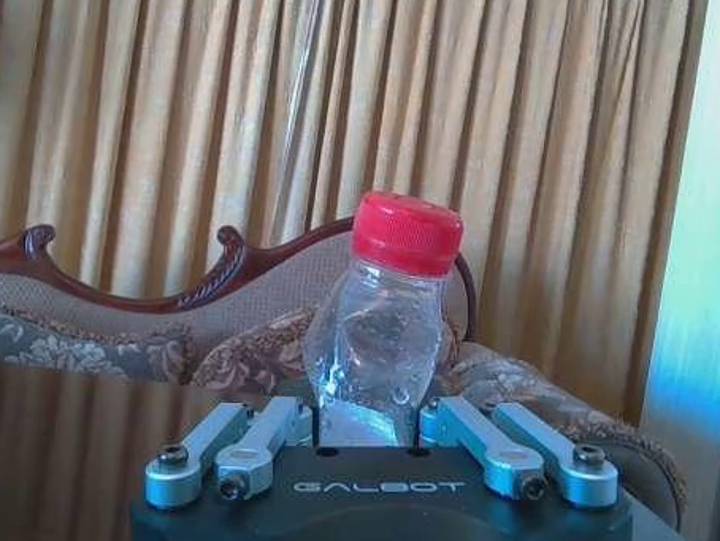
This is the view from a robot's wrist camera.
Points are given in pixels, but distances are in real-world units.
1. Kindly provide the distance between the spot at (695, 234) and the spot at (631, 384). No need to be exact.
3 feet
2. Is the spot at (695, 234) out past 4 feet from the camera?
yes
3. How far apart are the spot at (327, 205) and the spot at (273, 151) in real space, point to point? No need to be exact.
1 foot
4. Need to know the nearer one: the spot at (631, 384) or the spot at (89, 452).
the spot at (89, 452)
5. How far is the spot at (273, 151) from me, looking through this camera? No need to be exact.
8 feet
